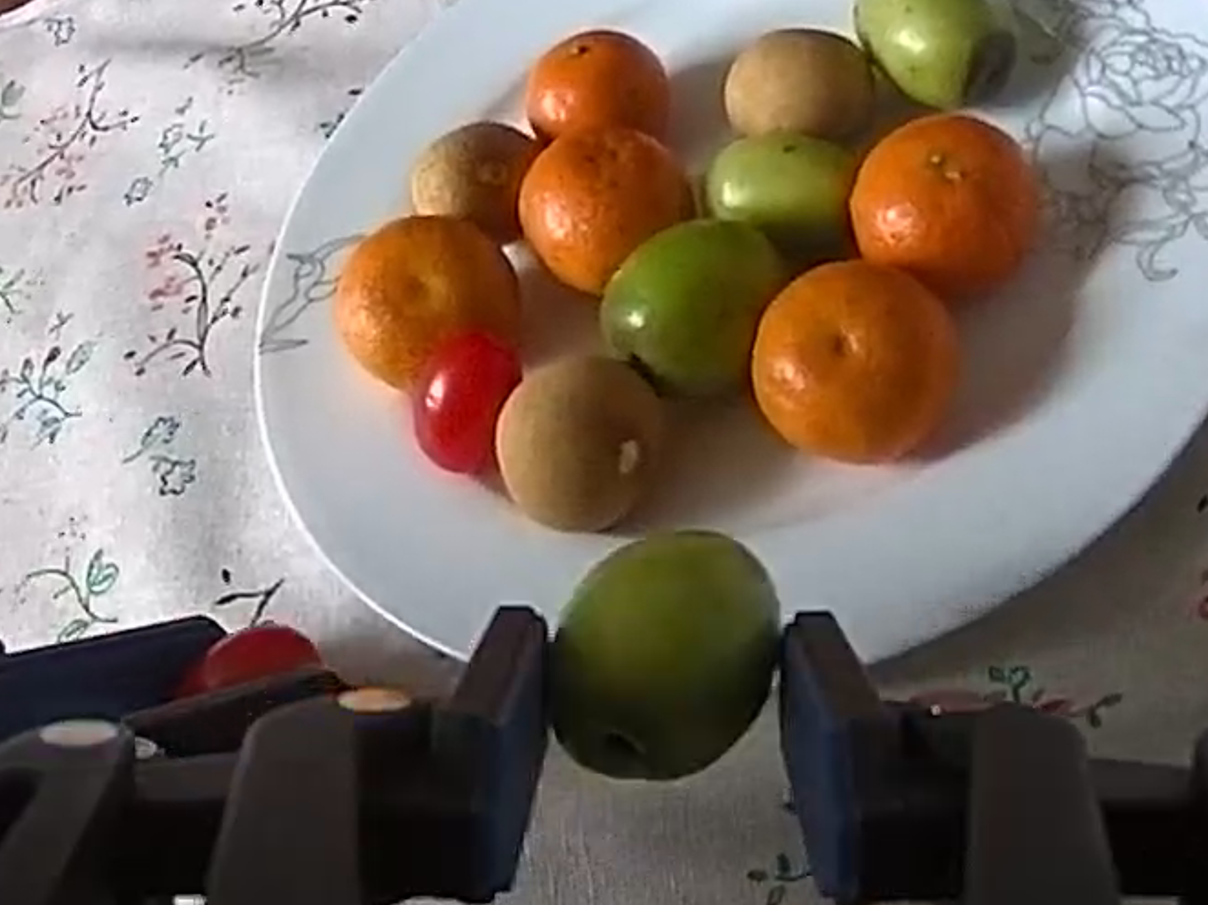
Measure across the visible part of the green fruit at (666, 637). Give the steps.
Actual span ~ 2.5 cm
Opposite edges: (666, 537), (666, 781)
Span in pixels = 781 - 537 = 244 px
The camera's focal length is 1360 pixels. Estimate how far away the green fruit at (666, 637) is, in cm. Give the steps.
Depth = focal length * actual span / span in pixels = 1360 * 2.5 / 244 = 13.9 cm
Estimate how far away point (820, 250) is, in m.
0.240
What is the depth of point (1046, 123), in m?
0.254
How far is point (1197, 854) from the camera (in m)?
0.084
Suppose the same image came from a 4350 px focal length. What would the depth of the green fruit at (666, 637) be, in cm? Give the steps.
Depth = focal length * actual span / span in pixels = 4350 * 2.5 / 244 = 44.6 cm
